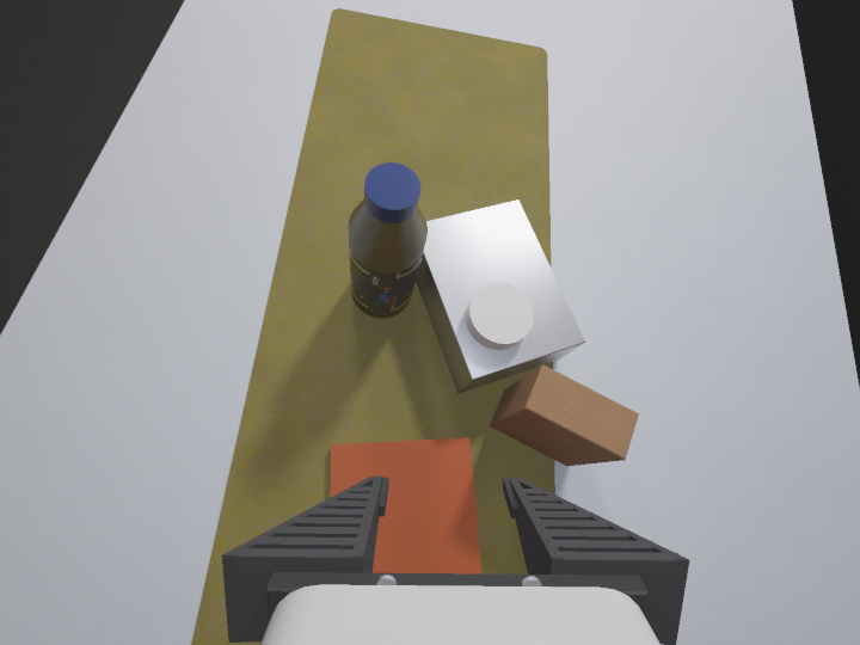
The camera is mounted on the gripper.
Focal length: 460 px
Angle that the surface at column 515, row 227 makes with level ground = 0°
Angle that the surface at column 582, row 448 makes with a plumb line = 0°
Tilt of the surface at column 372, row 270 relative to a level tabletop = 90°
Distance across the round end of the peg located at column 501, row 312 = 0.045 m
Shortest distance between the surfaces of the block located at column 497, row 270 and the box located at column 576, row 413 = 0.009 m
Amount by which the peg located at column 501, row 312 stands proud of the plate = 0.014 m
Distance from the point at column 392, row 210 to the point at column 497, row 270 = 0.121 m
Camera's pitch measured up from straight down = 22°
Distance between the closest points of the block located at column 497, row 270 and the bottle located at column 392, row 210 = 0.005 m
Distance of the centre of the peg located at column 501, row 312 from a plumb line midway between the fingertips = 0.125 m
